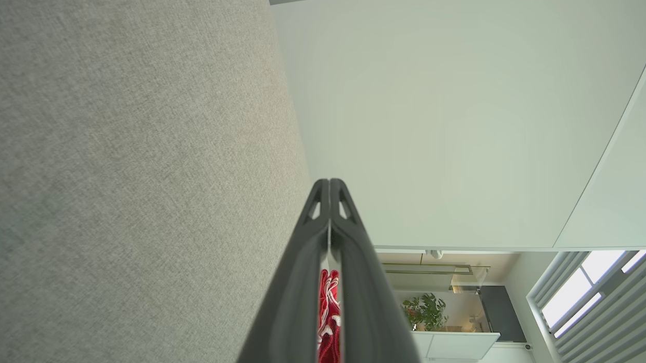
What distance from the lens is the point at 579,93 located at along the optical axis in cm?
60.4

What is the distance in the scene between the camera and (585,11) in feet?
1.664

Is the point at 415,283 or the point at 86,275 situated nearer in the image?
the point at 86,275

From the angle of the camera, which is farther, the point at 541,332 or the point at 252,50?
the point at 541,332

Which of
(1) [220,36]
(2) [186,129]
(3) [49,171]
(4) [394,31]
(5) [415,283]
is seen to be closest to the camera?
(3) [49,171]

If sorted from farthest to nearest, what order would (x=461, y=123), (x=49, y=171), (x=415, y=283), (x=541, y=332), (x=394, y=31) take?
(x=415, y=283)
(x=541, y=332)
(x=461, y=123)
(x=394, y=31)
(x=49, y=171)

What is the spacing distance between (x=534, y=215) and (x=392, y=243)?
49.7cm

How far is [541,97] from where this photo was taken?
62.4 centimetres

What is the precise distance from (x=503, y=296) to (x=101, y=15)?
4001mm

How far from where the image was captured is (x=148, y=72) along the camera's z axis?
0.143m

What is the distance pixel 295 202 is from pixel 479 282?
11.722ft

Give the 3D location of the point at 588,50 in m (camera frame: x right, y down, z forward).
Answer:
(0.620, -0.305, 0.548)

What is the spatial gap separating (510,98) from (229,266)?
2.487 feet

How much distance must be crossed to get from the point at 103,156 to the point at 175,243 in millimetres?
72

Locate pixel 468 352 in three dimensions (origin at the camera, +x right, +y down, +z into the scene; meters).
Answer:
(1.558, 1.838, 2.694)

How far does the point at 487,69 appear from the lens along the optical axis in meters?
0.604

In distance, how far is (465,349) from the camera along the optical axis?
2.655 meters

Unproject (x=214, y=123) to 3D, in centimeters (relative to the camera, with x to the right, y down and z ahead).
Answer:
(-8.6, -4.6, 19.8)

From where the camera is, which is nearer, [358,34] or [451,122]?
[358,34]

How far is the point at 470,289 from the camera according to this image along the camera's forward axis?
3.240 metres

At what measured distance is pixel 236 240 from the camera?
228mm

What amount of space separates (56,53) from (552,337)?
3.711m

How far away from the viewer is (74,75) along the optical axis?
108 mm
